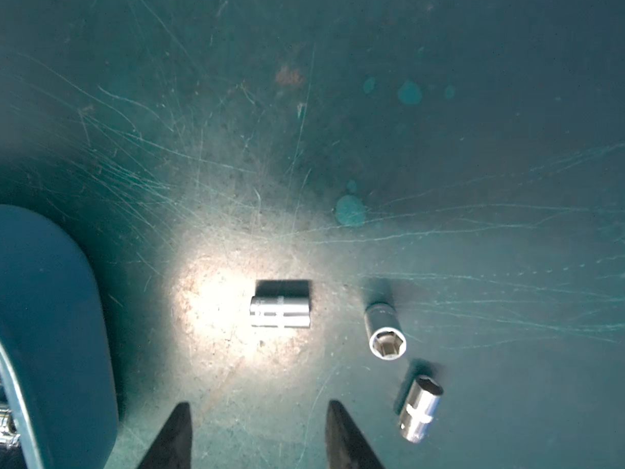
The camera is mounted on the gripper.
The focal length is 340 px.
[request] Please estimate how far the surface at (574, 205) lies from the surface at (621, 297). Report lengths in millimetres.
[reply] 41 mm.
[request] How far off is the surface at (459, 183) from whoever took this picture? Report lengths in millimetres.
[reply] 145 mm.
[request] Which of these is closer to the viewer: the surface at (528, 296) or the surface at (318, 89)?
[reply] The surface at (318, 89).
